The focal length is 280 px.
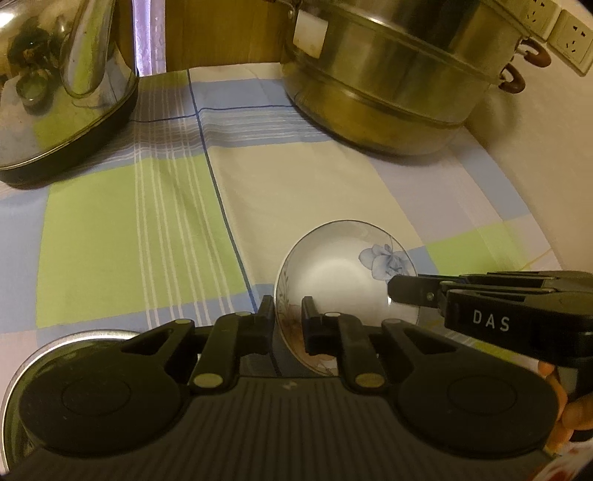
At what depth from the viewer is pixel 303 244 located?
0.577 feet

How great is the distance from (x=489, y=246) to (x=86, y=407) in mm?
361

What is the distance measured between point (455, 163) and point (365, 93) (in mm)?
200

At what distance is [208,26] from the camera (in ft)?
0.98

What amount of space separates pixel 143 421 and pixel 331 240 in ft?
0.52

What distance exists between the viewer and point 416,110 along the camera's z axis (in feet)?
0.75

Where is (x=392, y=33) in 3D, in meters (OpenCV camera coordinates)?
(0.085, -0.167, 0.173)

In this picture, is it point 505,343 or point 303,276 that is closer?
point 505,343

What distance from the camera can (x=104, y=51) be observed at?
5.55 inches

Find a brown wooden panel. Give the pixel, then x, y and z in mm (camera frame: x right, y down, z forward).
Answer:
(222, 33), at (-98, -294, 318)

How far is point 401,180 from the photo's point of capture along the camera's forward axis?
0.942 feet

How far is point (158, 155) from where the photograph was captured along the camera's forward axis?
24.2 cm

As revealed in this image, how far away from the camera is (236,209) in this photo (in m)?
0.23

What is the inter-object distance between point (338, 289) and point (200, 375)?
0.13 meters

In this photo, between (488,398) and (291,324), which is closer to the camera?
(488,398)

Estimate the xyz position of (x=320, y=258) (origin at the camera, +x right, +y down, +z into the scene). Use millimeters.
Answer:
(20, 16, 184)

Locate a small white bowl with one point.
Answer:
[344, 274]

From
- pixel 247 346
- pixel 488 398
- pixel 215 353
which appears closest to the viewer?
pixel 488 398

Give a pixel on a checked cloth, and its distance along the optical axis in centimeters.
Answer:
(304, 192), 25.0 centimeters

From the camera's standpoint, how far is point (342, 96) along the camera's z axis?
247 millimetres
